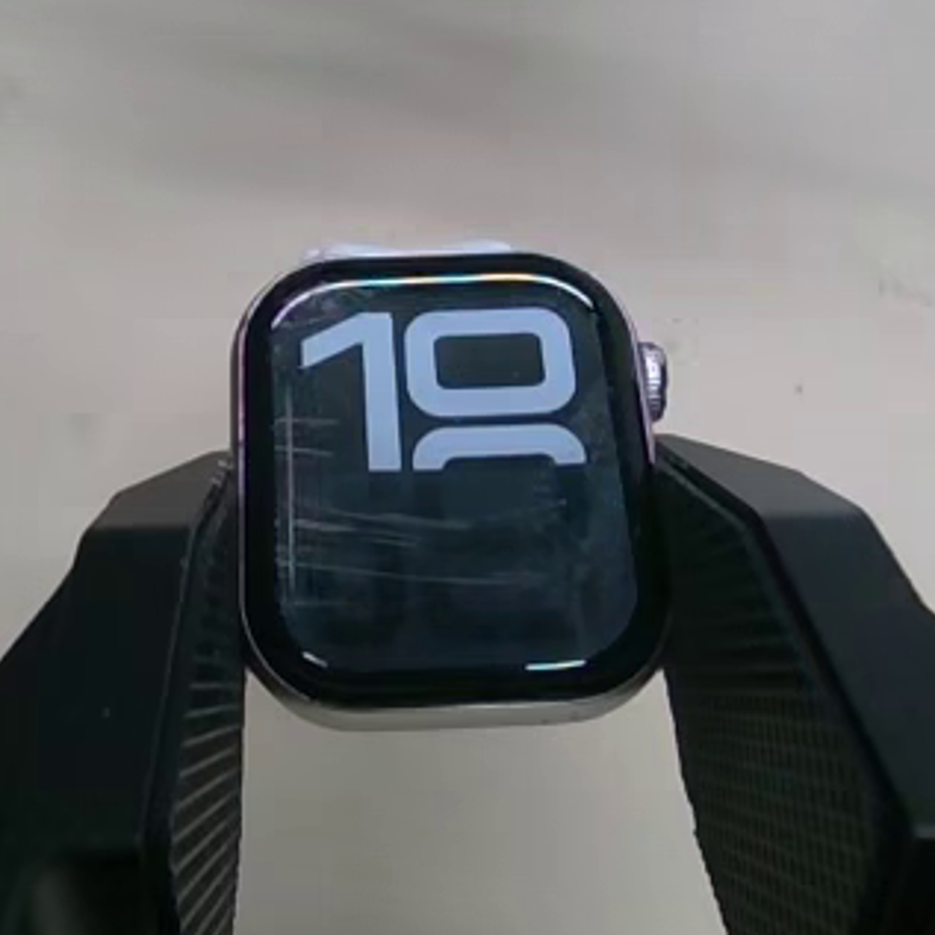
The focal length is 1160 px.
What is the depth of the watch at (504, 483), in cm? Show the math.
True span ≈ 3.4 cm
Edges: (239, 494), (651, 478)
Span in the image = sqrt((651 - 239)^2 + (494 - 478)^2) = 412 px
Distance = focal length * true span / span in the image = 1160 * 3.4 / 412 = 9.6 cm
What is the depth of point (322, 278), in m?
0.10
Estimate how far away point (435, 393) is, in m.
0.10
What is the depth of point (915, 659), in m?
0.07
